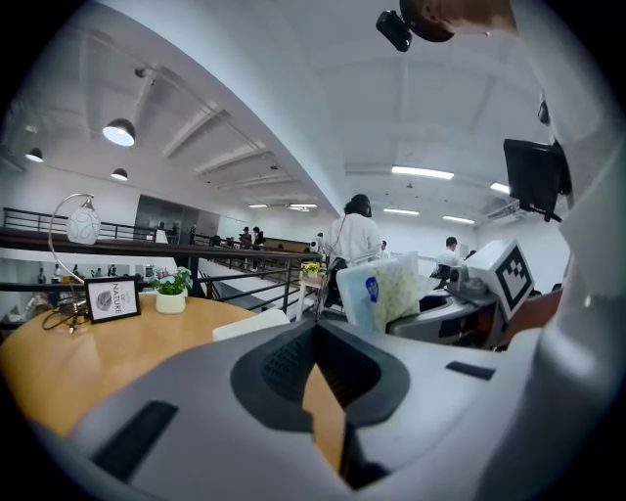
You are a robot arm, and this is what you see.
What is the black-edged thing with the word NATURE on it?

A framed sign or picture.

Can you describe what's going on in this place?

This is a wide, fisheye view of a bright indoor space with white walls, a high ceiling and dark railings. A gripper is in the foreground beside a wooden table holding a lamp, a framed sign and a potted plant. Several people are in the background, some of them wearing white tops.

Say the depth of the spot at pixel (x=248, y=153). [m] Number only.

3.50

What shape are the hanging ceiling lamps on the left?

Domed, like upturned bowls.

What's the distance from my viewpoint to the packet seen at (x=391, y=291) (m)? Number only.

0.13

